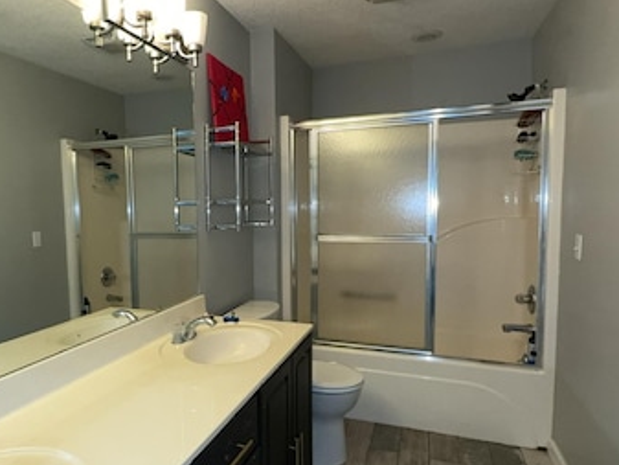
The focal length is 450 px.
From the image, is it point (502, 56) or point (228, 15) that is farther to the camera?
point (502, 56)

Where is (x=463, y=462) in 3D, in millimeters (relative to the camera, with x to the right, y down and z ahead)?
(776, 1200, 2479)

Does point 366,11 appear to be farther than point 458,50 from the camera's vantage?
No

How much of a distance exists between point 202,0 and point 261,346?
1724mm

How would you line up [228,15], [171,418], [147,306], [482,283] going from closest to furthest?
[171,418] < [147,306] < [228,15] < [482,283]

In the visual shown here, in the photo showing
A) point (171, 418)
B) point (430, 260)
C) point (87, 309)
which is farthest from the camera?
point (430, 260)

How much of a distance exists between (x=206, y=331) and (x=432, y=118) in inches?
74.0

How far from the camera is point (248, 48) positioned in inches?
110

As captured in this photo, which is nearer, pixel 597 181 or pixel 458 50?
pixel 597 181

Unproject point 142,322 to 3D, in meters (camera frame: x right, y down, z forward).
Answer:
(-0.67, 0.36, 1.70)

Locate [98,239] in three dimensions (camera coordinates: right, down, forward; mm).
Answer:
(-753, 27, 1493)

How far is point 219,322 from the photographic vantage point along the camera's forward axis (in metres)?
2.05

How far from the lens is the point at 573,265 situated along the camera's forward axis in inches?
92.6

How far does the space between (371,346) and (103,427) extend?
7.16 feet

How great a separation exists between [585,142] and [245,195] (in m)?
1.69

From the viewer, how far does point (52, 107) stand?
129 cm

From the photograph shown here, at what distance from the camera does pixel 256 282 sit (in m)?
2.90

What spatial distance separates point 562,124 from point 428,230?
912mm

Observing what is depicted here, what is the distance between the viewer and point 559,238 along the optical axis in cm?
258

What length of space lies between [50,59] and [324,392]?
6.06 ft

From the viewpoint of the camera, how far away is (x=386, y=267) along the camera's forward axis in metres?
3.34

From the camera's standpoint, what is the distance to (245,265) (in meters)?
2.76

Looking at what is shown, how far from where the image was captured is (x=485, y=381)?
2711 mm
